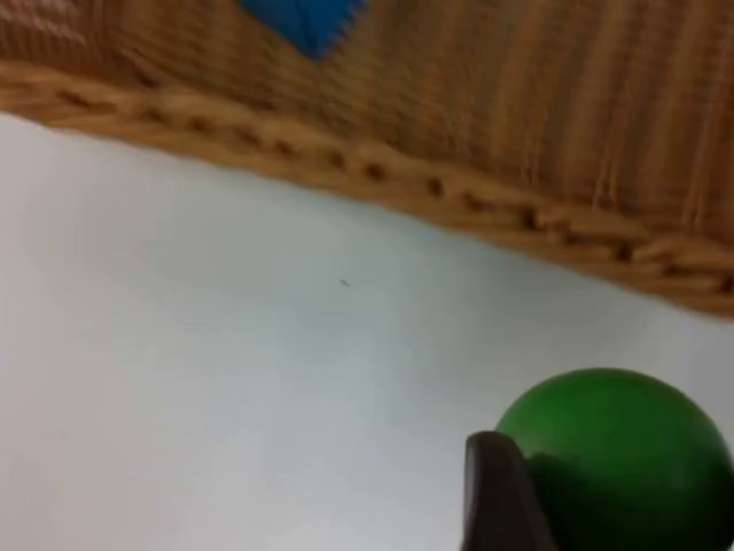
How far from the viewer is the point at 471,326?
0.750ft

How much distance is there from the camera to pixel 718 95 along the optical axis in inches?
8.49

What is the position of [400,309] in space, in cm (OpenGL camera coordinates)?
(1.2, -0.5, -23.2)

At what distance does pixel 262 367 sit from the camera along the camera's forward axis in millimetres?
235

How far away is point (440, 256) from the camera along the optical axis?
23.4 cm

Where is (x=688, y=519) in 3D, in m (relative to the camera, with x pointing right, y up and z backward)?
(0.050, -0.035, -0.109)

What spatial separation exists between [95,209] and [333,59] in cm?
10.0

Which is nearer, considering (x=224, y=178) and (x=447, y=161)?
(x=447, y=161)

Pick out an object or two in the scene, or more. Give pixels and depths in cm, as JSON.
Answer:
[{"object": "ball", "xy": [619, 449], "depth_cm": 11.3}]

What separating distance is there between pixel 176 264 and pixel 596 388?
16.5cm

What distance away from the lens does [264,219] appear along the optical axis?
0.800 ft

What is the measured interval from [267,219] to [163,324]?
51mm

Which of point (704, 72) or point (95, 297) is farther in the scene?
point (95, 297)

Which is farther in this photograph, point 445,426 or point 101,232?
point 101,232

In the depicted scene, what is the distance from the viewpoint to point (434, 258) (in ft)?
0.768

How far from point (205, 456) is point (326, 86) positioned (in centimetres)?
12.9

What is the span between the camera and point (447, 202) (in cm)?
17.3

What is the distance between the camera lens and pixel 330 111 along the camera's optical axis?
0.231 m
